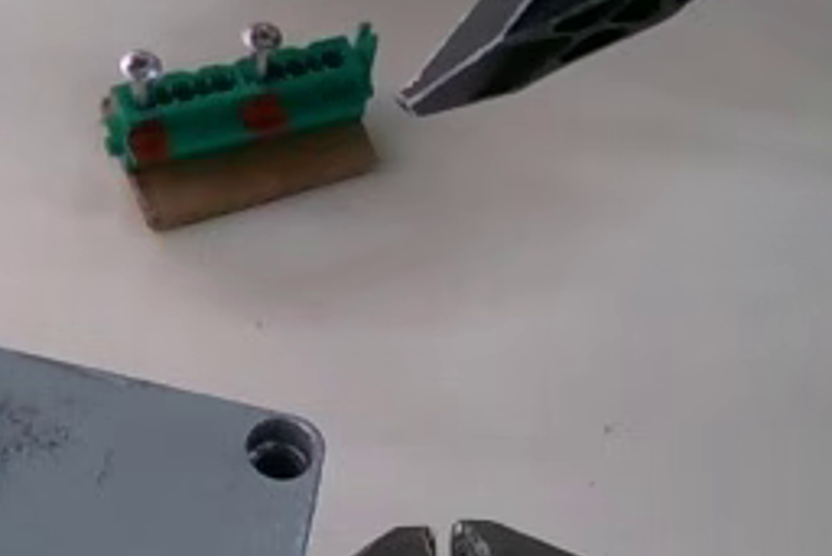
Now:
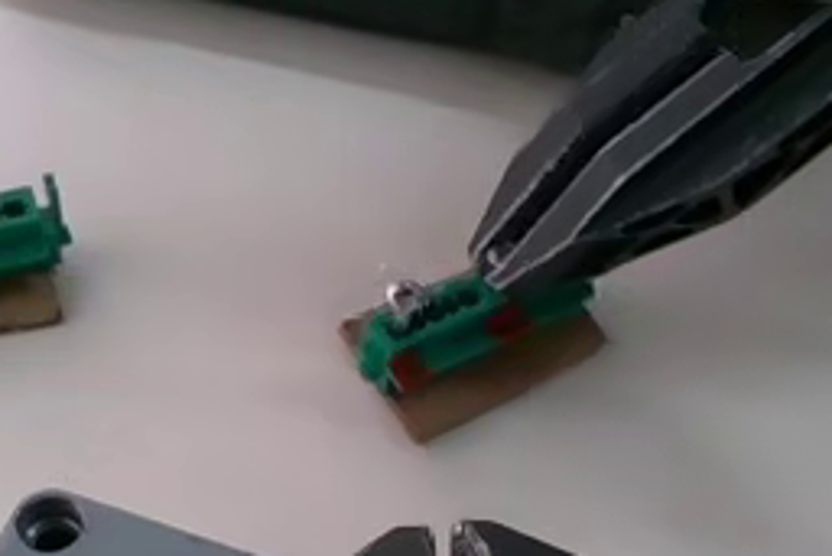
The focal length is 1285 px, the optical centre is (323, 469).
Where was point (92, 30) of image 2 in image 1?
out of view
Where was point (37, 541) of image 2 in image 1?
out of view
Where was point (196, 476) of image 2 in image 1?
out of view
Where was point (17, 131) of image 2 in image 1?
out of view
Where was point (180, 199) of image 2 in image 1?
out of view
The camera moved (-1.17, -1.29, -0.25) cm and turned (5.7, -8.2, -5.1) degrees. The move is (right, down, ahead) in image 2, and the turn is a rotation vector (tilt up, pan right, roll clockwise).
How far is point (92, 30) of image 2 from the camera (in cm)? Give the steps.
In image 1: out of view, so can't triangulate
Estimated depth ≈ 26.9 cm
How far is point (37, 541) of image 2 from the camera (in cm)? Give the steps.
In image 1: out of view, so can't triangulate
Estimated depth ≈ 14.9 cm
